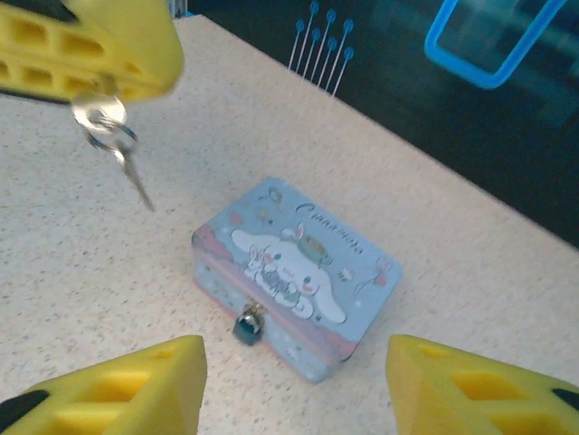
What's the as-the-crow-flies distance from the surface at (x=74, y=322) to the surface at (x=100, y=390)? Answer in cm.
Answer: about 30.3 cm
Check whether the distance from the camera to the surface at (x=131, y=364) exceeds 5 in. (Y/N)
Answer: N
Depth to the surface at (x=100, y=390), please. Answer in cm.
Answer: about 7.2 cm
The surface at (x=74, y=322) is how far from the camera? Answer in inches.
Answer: about 12.7 in
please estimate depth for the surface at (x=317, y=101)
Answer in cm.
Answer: about 65.9 cm
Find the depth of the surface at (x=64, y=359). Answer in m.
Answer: about 0.302 m
